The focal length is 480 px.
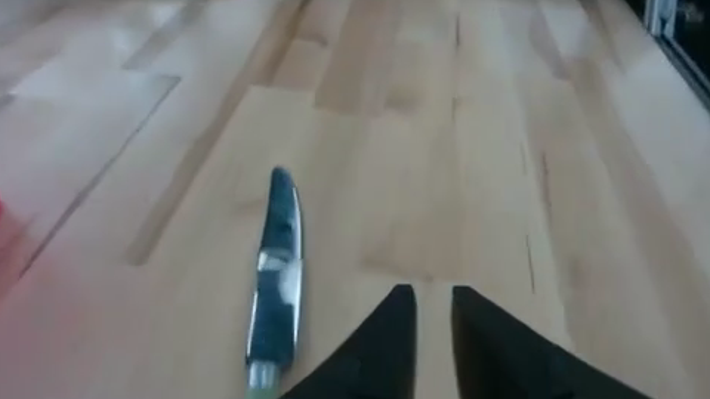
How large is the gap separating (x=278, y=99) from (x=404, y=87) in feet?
0.276

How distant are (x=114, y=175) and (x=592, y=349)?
234mm

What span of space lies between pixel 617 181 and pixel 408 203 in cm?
12.4

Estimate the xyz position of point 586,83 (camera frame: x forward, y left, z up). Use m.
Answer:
(0.347, -0.172, 0.086)

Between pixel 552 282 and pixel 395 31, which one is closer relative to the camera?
pixel 552 282

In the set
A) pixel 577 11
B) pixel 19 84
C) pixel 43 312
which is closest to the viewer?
pixel 43 312

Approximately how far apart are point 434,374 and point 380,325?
102 millimetres

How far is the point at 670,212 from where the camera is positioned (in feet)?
0.799

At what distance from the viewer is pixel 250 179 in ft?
0.815

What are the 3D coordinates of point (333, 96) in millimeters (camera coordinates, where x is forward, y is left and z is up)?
(313, 13, 66)

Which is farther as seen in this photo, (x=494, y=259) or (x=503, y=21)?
(x=503, y=21)

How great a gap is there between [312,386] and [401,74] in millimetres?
302

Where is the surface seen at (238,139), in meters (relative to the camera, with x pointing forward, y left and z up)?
(0.273, 0.064, 0.033)

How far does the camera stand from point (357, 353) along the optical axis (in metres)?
0.071

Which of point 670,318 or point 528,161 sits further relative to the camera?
point 528,161

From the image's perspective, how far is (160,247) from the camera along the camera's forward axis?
212 mm

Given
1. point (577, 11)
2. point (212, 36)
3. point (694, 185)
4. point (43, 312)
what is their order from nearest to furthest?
point (43, 312) < point (694, 185) < point (212, 36) < point (577, 11)

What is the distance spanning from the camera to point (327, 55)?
13.95 inches

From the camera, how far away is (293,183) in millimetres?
244

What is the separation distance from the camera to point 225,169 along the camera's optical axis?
9.98 inches

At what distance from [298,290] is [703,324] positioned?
172mm

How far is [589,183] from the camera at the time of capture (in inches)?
10.20

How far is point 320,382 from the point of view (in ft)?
0.205
